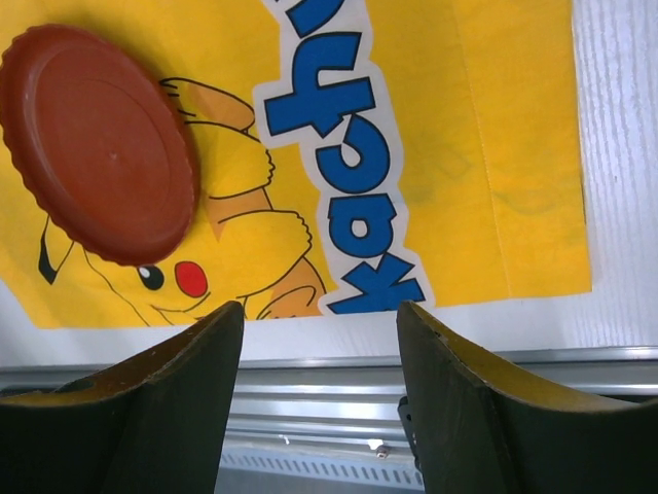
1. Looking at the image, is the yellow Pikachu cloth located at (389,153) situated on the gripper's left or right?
Right
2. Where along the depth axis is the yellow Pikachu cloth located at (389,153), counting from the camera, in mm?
234 millimeters
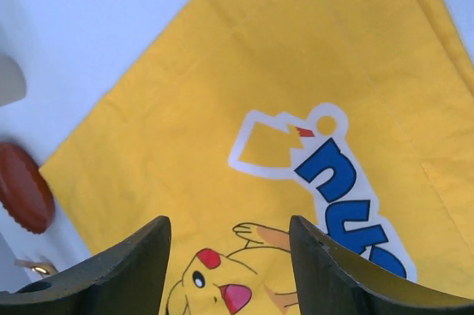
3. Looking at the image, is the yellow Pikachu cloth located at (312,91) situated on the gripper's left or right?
Right
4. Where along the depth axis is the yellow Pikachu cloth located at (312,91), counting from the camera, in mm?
255 millimeters
